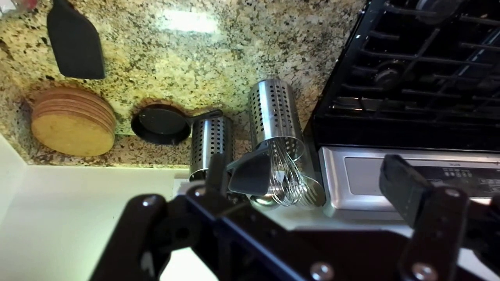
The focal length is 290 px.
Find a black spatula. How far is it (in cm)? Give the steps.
Location: (73, 35)
Edges: (51, 44), (98, 35)
Span in pixels = √((98 - 51)² + (44 - 35)²) = 48 px
True span ≈ 9.9 cm
Distance from the camera = focal length · true span / span in pixels = 290 · 9.9 / 48 = 59.8 cm
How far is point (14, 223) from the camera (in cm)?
68.2
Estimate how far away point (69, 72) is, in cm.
62.3
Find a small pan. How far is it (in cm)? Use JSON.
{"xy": [160, 124], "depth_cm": 80.7}
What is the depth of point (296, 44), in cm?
63.3
